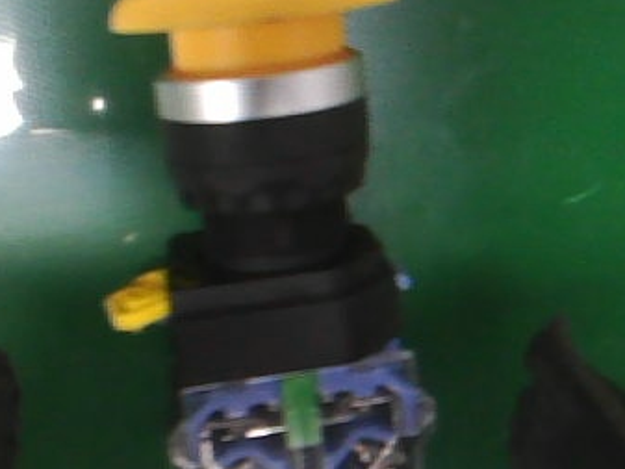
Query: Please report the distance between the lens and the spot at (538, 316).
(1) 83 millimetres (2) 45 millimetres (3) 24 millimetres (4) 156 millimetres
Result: 4
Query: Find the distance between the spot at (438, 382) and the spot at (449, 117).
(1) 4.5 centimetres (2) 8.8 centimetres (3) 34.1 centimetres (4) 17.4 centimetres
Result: 1
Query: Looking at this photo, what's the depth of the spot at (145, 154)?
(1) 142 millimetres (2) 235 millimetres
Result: 1
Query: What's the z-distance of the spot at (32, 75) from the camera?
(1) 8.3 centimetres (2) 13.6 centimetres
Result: 2
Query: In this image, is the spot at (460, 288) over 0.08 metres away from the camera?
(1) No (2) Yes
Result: 2
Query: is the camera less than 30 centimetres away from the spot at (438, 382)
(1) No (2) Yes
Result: 2
